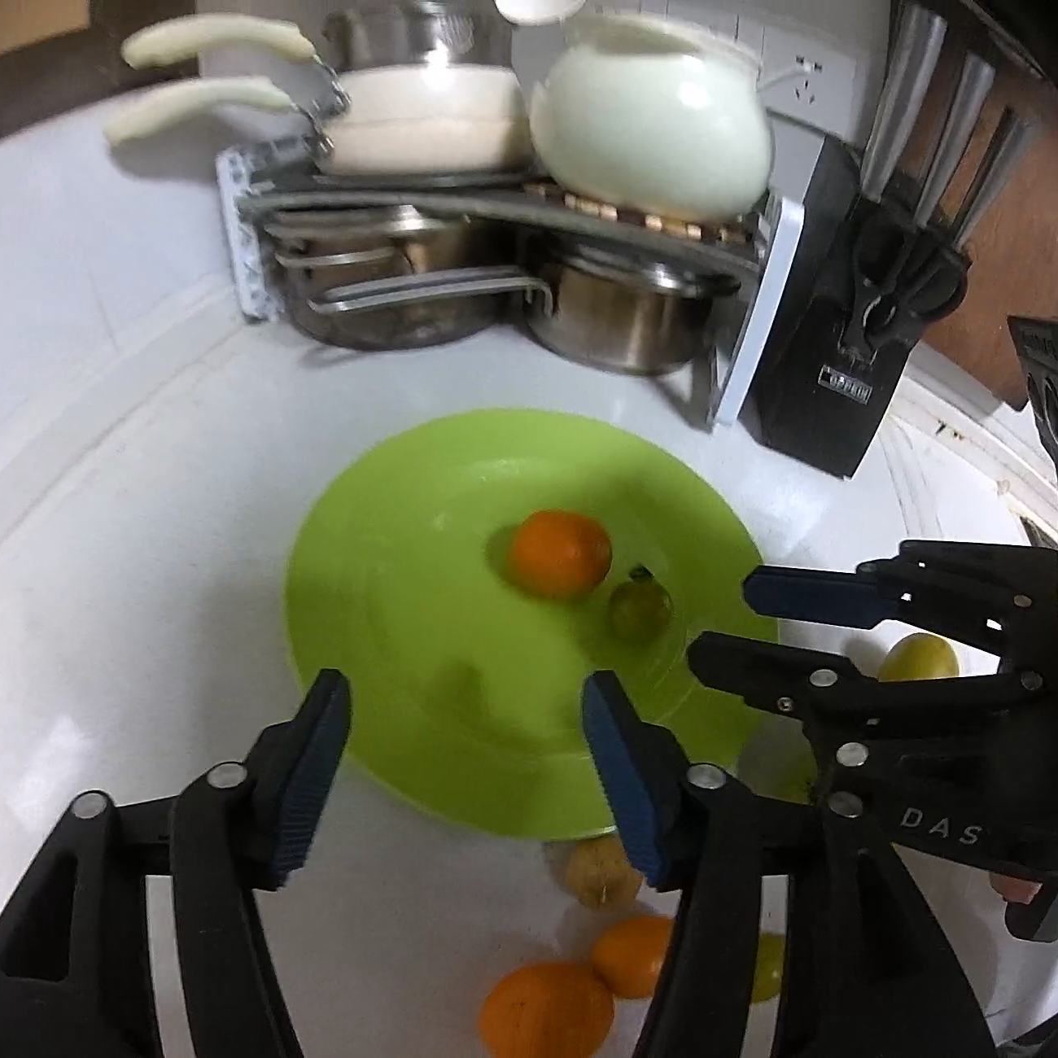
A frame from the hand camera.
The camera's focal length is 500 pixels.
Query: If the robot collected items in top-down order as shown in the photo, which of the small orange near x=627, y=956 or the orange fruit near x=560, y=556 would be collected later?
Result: The small orange.
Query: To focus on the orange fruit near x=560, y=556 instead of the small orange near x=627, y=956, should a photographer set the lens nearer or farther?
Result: Farther.
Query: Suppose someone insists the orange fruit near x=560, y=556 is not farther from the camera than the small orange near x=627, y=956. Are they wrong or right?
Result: Wrong.
